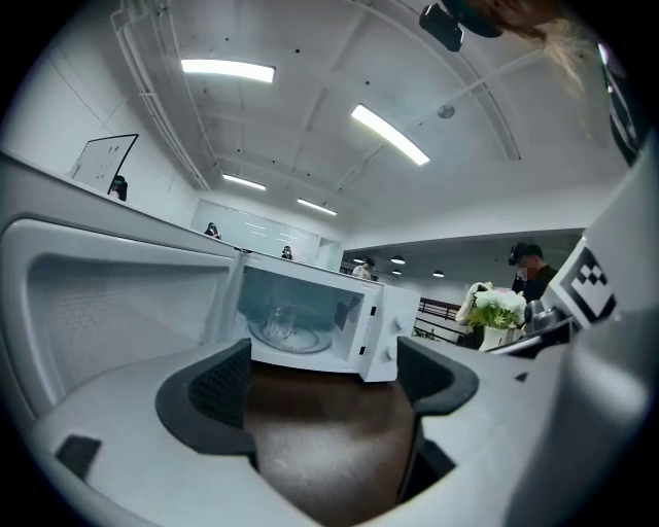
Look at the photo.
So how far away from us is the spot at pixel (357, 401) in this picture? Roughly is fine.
26cm

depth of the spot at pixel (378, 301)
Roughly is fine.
36cm

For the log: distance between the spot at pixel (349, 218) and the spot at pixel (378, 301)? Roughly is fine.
584cm

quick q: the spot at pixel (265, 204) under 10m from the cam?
Yes

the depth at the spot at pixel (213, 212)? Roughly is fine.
420cm

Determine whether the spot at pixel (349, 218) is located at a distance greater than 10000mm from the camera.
No

